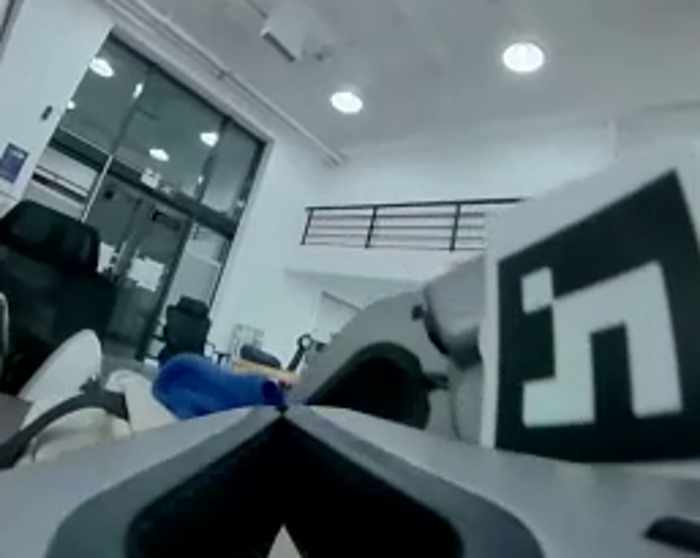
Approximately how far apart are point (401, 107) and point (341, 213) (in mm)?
2203

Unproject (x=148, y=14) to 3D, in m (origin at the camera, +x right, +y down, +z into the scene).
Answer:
(-2.757, -3.682, 4.530)

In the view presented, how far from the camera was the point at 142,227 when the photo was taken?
554.8 centimetres

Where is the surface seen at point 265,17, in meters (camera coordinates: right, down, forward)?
(-1.125, -3.746, 5.044)

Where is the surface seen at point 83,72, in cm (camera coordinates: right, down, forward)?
(-351.5, -270.2, 426.3)

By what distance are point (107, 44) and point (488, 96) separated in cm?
608.3

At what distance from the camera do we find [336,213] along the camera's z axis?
734.2 centimetres

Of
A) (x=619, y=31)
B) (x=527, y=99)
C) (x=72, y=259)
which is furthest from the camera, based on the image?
(x=527, y=99)

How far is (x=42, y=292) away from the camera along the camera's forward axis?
1.035 metres

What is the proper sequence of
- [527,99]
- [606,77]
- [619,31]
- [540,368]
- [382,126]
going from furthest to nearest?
1. [382,126]
2. [527,99]
3. [606,77]
4. [619,31]
5. [540,368]

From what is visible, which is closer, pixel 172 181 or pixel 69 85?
pixel 69 85

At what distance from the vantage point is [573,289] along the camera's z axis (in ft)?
0.316

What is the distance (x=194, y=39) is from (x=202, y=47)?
9.96 inches

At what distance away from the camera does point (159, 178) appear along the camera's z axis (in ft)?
18.594

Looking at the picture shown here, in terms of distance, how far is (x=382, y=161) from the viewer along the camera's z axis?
7371 millimetres

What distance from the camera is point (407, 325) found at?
17.7 centimetres

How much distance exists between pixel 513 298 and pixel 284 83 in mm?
7487

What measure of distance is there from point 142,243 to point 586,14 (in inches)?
276.91

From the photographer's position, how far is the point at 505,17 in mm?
4858

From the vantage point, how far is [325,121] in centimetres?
747.1

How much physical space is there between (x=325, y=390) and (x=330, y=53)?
6.958 m

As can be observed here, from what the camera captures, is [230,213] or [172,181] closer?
[172,181]

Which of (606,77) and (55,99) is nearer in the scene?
(55,99)
